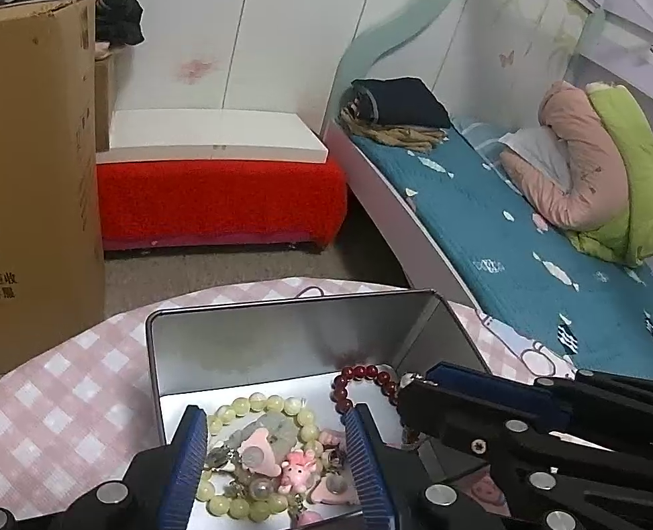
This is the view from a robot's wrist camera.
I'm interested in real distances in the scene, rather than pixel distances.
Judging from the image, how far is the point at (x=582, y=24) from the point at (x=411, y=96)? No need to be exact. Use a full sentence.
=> A string stretched from the point at (x=582, y=24) to the point at (x=411, y=96) would measure 116 cm.
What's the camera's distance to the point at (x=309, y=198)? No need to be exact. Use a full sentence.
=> Measured from the camera, the point at (x=309, y=198) is 129 cm away.
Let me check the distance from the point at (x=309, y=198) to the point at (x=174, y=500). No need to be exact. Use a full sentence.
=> The distance separating the point at (x=309, y=198) and the point at (x=174, y=500) is roughly 124 cm.
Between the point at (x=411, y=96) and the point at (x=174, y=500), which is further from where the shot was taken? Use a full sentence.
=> Given the point at (x=174, y=500) and the point at (x=411, y=96), the farther one from the lens is the point at (x=411, y=96).
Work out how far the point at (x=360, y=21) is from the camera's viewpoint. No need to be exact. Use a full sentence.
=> Seen from the camera, the point at (x=360, y=21) lies at a depth of 129 cm.
